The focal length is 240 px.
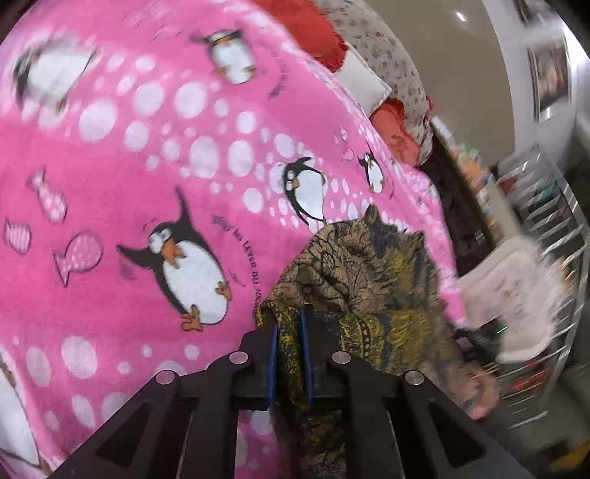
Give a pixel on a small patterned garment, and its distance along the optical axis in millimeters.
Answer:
[371, 285], 178 millimeters

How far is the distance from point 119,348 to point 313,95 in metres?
0.20

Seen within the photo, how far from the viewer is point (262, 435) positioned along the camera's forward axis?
3.19 inches

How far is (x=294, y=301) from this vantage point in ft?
0.40

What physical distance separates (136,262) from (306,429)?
10.1 cm

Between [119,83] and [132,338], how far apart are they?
0.372 ft

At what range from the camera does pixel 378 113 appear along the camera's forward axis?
0.81m

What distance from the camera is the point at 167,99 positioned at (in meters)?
0.09

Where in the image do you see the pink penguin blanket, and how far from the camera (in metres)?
(135, 154), 0.079 metres

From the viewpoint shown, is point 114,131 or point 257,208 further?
point 257,208

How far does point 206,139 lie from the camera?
0.11m

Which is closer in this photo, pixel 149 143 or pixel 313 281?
pixel 149 143

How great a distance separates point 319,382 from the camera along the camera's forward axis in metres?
0.07

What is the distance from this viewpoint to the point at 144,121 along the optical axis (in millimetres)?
83

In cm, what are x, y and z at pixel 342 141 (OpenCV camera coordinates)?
(4.4, -9.1, 20.4)

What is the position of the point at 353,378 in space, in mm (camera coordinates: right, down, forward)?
(19, 43, 63)

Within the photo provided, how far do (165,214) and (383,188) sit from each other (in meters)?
0.24

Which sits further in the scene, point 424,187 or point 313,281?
point 424,187

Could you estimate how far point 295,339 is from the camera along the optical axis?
0.316 ft

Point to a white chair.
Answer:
(517,300)
